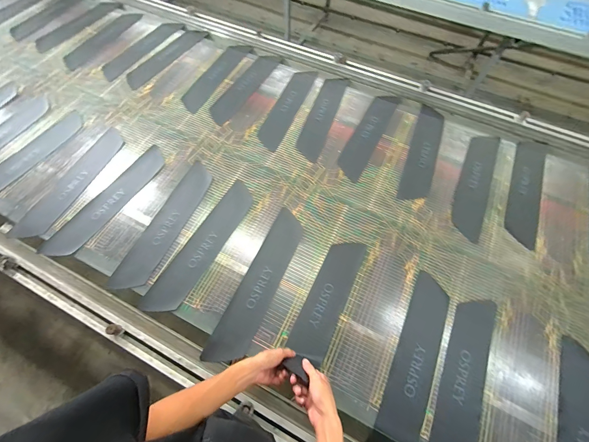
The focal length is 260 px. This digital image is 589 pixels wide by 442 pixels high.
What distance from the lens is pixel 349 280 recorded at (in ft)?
2.513

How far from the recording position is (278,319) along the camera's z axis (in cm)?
72.0

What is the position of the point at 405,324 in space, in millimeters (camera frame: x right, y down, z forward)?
(308, 288, 720)

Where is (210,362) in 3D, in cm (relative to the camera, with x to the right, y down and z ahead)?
(-21.4, 36.3, 66.5)

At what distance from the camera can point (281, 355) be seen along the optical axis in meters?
0.601

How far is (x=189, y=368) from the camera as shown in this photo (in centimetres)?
64.1

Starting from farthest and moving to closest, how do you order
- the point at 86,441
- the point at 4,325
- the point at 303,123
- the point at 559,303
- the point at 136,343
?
the point at 4,325
the point at 303,123
the point at 559,303
the point at 136,343
the point at 86,441

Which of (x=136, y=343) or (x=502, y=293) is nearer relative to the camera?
(x=136, y=343)

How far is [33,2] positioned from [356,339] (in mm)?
2238

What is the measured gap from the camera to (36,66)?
1136 millimetres

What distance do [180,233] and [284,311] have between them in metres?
0.407

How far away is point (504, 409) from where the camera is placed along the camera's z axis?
2.128 ft

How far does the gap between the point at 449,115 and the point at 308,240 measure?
0.833m

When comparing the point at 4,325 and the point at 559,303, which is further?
the point at 4,325

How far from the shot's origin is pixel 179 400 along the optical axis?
1.424 ft

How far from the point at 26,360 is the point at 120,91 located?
4.776 feet

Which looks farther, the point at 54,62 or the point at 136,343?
the point at 54,62

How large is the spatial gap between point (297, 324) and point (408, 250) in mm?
408

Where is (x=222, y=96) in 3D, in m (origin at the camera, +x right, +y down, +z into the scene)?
(-0.303, -0.524, 1.090)

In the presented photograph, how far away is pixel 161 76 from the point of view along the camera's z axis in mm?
1144

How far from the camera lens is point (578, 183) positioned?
914mm

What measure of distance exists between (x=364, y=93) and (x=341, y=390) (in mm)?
1090

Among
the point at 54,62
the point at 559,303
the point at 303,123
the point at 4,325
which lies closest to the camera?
the point at 559,303
